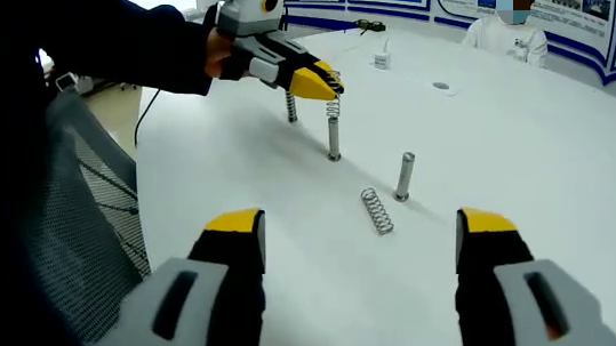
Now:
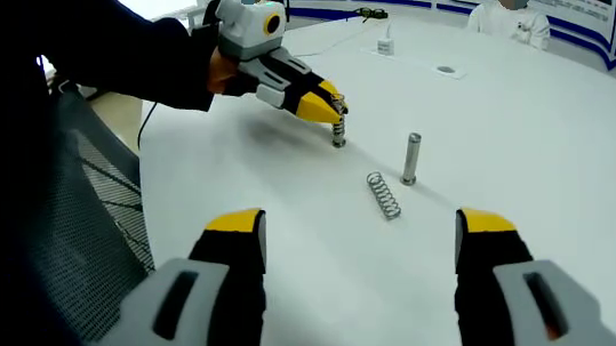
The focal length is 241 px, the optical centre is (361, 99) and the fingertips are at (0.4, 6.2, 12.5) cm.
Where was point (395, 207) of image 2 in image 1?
[388, 223]
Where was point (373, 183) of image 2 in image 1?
[367, 198]
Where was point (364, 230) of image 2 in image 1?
[357, 244]
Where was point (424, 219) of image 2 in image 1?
[417, 234]
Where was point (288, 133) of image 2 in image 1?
[284, 143]
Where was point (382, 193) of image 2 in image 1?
[375, 209]
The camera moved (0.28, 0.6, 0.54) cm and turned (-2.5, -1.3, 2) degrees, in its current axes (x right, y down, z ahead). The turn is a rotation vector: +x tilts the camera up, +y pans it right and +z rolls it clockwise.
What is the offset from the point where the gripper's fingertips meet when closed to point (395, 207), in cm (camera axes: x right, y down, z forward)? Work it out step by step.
In image 1: (388, 223)
Lens distortion: too large to triangulate
Depth ≈ 19.5 cm
Right of the camera ≈ 2.9 cm
Down from the camera ≈ 9.5 cm
Offset = (right, down, depth) - fingertips = (2.9, 9.5, 19.5) - (0.4, 6.2, 12.5) = (2.5, 3.3, 7.0) cm
If I closed now, would that point be between the fingertips? no
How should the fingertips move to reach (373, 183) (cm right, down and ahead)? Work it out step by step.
In image 1: (367, 198)
Lens distortion: small
With the camera's turn undone = (367, 198) rotated by (2.5, 1.3, -2) degrees = (376, 186)
Parallax in x = 376 - 373 = 3 px, too small to triangulate
Depth ≈ 22.4 cm
Right of the camera ≈ 1.1 cm
Down from the camera ≈ 8.1 cm
Offset = (right, down, depth) - fingertips = (1.1, 8.1, 22.4) - (0.4, 6.2, 12.5) = (0.7, 1.9, 9.9) cm
If I closed now, would that point be between the fingertips? no
